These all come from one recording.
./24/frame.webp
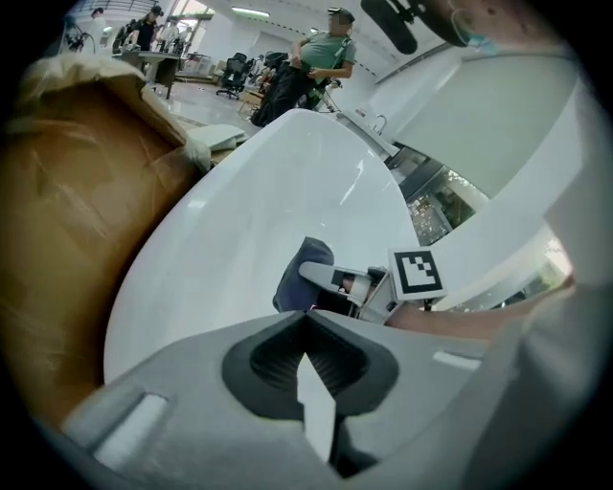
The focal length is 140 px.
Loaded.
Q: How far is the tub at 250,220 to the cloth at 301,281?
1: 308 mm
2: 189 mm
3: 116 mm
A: 1
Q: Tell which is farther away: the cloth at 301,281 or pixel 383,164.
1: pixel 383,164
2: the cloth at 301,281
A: 1
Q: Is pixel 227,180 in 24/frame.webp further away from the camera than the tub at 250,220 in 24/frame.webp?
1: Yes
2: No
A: 2
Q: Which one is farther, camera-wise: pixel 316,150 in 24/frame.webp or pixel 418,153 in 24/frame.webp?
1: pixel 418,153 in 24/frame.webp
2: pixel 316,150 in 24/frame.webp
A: 1
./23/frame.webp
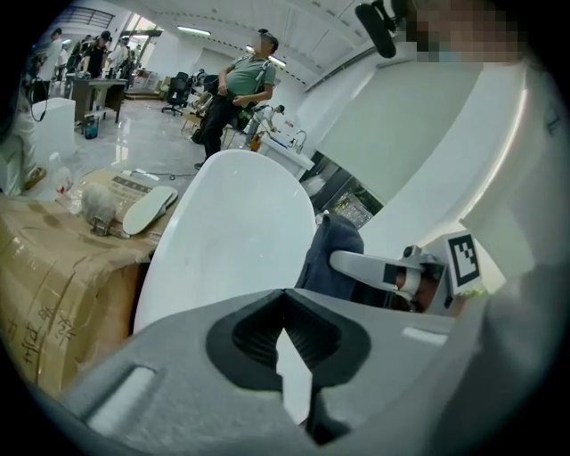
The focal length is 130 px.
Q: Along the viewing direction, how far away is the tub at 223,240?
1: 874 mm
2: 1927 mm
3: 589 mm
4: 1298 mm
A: 1
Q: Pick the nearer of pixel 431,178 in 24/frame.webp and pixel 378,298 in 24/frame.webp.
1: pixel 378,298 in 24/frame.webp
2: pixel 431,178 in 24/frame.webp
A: 1
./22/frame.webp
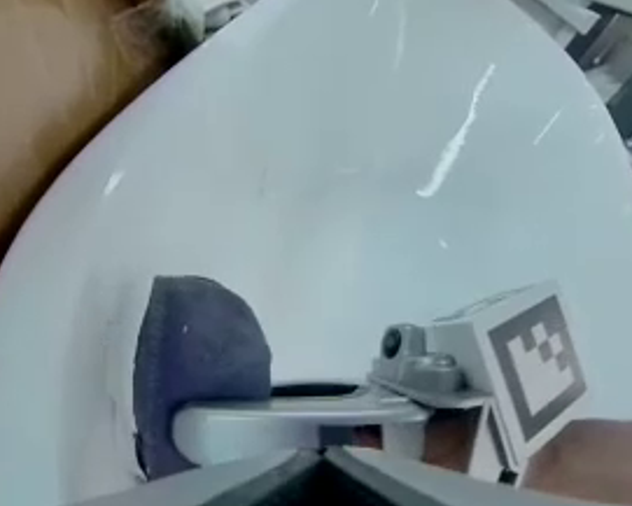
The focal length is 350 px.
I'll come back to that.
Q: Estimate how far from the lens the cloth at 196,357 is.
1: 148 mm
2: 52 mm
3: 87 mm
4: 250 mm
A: 1
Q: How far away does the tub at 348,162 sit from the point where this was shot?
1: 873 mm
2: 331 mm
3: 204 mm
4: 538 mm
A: 1
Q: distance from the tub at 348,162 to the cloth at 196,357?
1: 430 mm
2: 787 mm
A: 2
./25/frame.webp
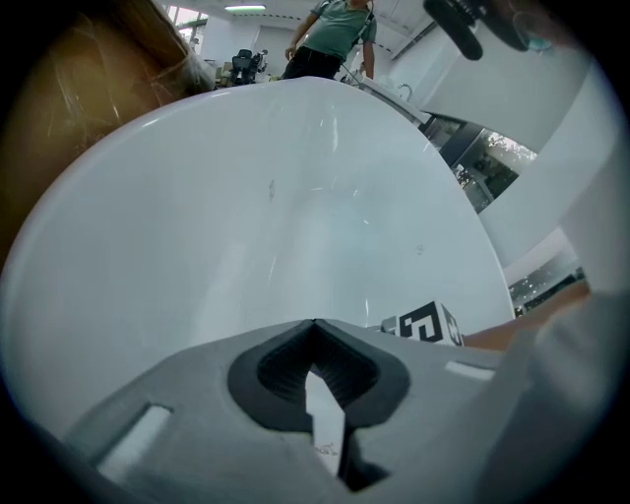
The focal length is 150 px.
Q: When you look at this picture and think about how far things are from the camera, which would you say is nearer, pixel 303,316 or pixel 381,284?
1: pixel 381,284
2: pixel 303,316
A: 2
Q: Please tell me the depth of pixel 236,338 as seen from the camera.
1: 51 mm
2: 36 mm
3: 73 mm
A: 3
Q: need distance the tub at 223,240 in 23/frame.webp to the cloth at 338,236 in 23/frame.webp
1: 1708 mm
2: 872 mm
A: 2
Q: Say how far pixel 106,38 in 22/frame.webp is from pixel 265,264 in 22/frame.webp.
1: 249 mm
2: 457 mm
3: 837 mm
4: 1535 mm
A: 2
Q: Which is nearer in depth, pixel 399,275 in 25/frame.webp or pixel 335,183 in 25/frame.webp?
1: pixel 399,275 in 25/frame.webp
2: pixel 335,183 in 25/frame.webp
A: 1
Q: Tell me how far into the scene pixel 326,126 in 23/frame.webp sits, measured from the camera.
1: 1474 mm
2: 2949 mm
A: 1
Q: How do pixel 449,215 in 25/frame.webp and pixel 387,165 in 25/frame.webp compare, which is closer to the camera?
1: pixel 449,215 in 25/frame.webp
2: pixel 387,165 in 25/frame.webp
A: 1
